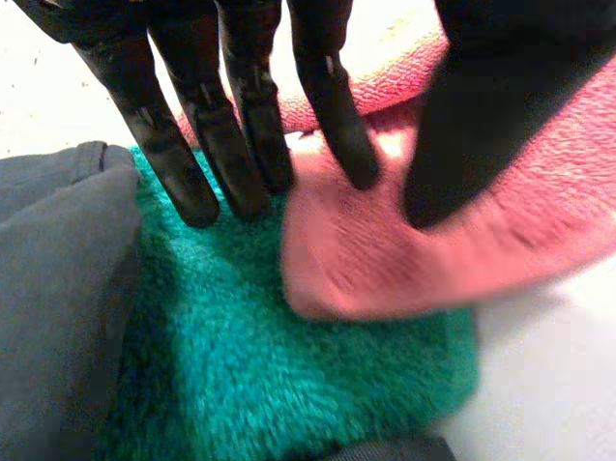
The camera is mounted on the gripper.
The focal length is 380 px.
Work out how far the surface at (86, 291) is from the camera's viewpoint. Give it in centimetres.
7.3 cm
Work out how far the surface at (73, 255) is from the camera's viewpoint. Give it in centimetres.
8.0 cm
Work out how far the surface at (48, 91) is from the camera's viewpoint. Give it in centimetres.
44.9 cm
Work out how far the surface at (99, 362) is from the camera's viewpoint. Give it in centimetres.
6.4 cm
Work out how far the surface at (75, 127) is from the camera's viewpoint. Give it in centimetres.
46.4 cm
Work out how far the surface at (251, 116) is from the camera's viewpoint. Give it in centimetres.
13.4 cm
